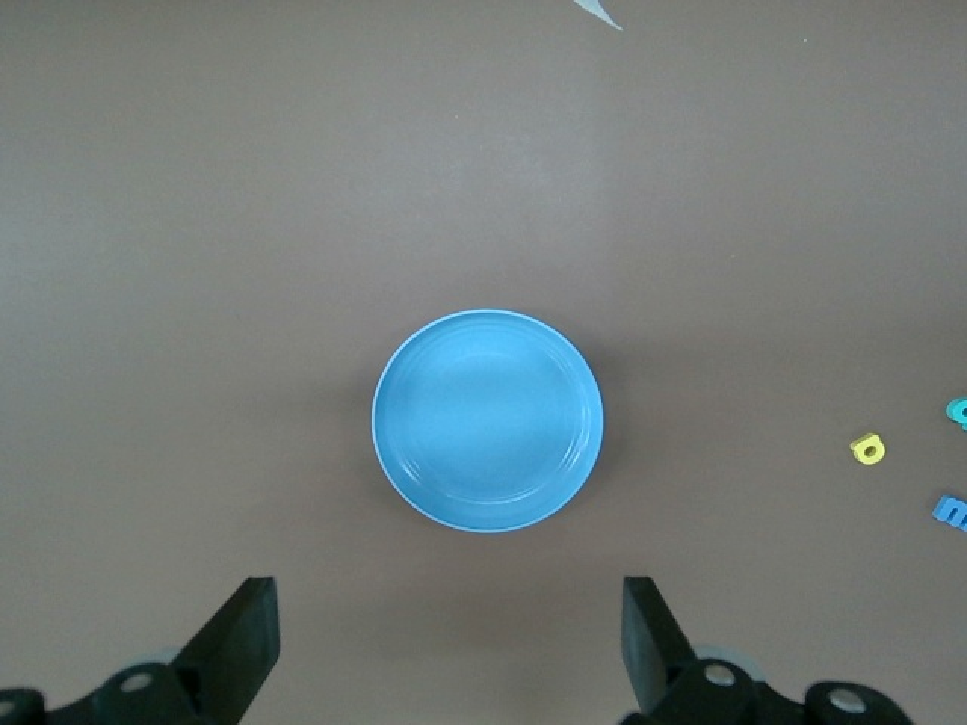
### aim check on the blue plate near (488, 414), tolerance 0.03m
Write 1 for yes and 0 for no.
1

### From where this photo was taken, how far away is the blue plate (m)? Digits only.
0.516

